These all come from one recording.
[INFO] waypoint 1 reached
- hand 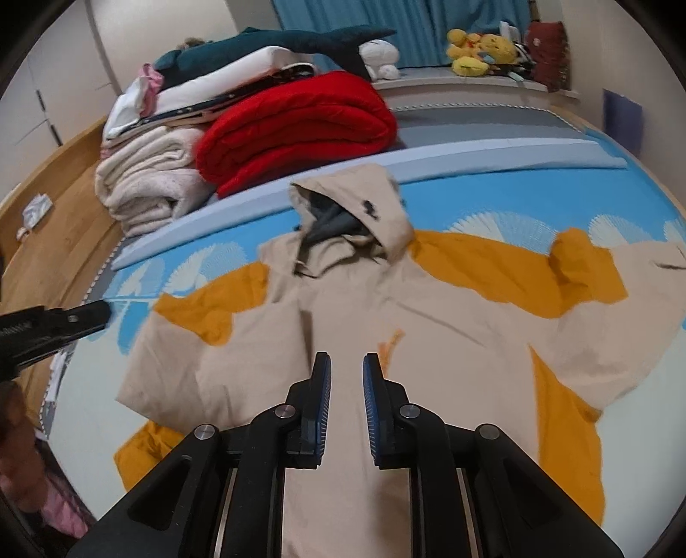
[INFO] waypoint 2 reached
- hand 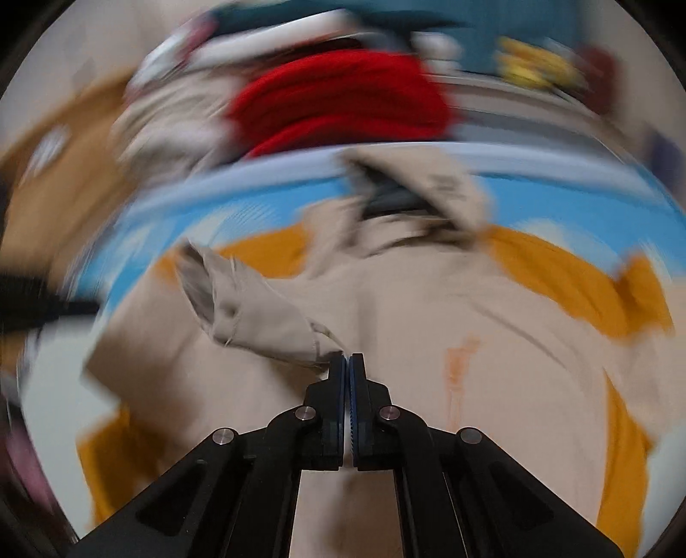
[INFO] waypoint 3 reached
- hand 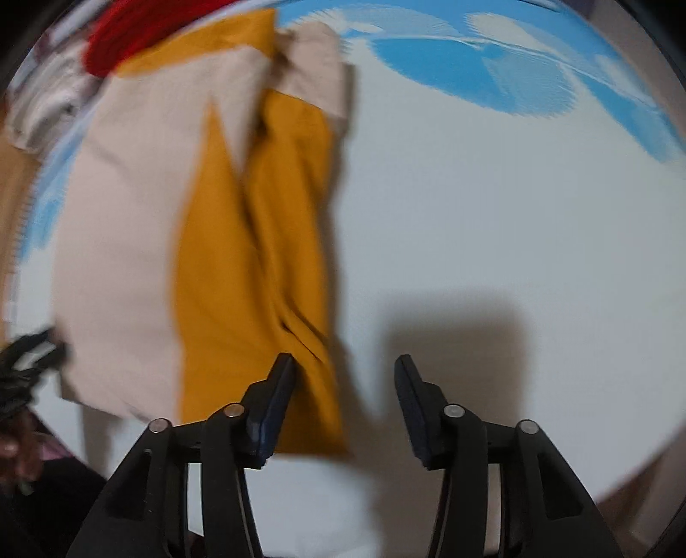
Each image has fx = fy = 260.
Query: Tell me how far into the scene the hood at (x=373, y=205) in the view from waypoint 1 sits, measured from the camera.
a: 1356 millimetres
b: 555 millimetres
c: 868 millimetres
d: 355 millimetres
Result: d
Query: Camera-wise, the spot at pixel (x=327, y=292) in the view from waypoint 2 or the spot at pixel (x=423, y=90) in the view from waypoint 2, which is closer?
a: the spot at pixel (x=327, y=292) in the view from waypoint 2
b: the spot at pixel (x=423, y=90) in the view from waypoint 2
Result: a
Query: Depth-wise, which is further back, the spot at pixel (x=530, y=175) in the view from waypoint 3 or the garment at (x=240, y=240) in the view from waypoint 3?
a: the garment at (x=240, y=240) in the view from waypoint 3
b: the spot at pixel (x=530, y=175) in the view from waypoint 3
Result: b
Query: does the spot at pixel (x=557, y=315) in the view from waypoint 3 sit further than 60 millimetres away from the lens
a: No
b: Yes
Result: b
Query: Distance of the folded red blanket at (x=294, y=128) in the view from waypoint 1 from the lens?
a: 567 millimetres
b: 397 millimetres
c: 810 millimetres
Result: a
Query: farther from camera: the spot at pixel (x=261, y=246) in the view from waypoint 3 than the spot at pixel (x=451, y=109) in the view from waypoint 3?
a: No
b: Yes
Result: a
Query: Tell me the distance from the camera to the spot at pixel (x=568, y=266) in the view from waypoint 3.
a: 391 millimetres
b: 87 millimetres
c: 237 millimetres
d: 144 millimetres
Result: d
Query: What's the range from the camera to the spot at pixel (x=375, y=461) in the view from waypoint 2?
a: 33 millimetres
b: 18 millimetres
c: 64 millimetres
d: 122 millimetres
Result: c
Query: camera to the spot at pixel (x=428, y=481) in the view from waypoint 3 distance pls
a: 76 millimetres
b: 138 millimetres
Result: b
